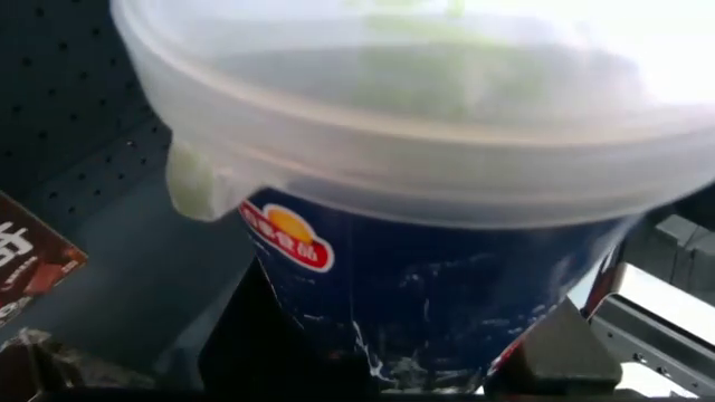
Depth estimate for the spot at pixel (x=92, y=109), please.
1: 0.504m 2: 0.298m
2
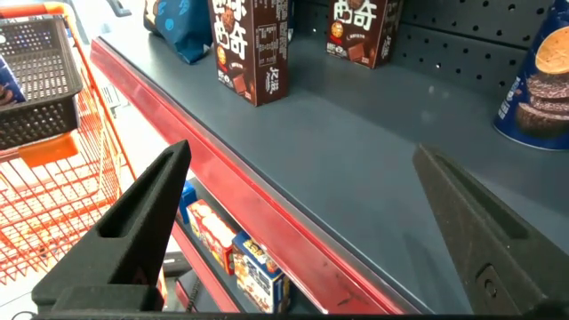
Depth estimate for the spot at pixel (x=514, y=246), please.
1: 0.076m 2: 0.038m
1
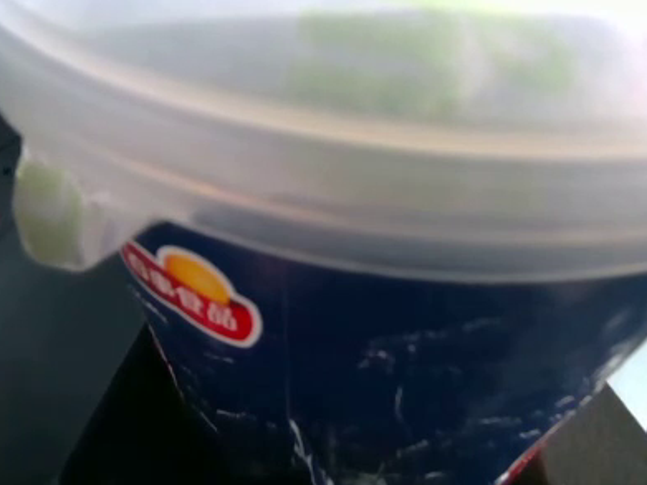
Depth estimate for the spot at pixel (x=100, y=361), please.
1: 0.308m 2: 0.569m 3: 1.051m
1
